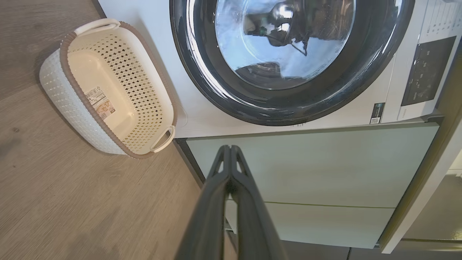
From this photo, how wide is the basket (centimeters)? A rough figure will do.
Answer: roughly 24 centimetres
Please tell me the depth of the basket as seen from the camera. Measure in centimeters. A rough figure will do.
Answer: roughly 48 centimetres
